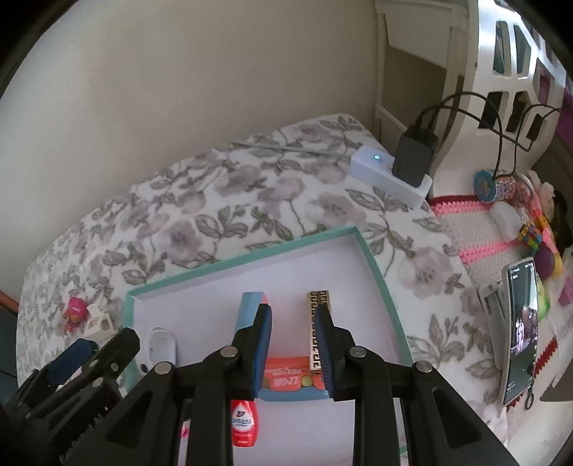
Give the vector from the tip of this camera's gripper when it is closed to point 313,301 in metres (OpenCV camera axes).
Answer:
(0.020, 0.009, 0.072)

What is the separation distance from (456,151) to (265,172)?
0.281m

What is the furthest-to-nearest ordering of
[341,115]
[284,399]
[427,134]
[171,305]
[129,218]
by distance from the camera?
[341,115] → [129,218] → [171,305] → [427,134] → [284,399]

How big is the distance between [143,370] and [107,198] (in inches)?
18.57

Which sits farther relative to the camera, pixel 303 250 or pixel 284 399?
pixel 303 250

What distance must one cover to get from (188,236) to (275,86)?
1.080 ft

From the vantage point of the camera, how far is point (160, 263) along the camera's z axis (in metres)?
0.269

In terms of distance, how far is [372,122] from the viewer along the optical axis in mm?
448

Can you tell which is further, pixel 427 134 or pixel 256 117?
pixel 256 117

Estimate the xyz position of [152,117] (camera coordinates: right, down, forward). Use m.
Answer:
(-0.276, -0.270, 0.313)

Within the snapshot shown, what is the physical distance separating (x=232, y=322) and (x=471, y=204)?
1.257 ft

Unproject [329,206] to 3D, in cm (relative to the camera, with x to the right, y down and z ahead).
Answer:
(5.0, -5.9, 27.5)

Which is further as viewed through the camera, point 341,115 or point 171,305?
point 341,115

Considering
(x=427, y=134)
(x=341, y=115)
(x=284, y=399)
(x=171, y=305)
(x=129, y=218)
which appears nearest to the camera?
(x=284, y=399)

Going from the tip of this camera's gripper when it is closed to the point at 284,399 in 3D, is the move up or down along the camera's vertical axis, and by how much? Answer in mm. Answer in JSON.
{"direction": "down", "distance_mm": 91}

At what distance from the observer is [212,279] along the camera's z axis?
240mm

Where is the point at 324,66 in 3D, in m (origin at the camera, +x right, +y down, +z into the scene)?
(0.067, -0.371, 0.319)

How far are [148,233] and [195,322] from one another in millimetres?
181

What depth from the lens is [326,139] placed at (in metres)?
0.348

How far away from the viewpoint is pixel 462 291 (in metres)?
0.197

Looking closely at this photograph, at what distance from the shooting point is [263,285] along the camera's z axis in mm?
234

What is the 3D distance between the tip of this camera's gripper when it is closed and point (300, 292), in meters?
0.096

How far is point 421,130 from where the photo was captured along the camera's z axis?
19.1 cm

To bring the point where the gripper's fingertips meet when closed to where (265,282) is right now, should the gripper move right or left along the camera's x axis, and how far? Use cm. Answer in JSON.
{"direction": "left", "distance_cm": 2.8}

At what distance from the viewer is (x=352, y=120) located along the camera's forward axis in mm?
373

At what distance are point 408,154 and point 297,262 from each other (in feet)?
0.588

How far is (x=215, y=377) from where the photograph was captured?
0.065 m
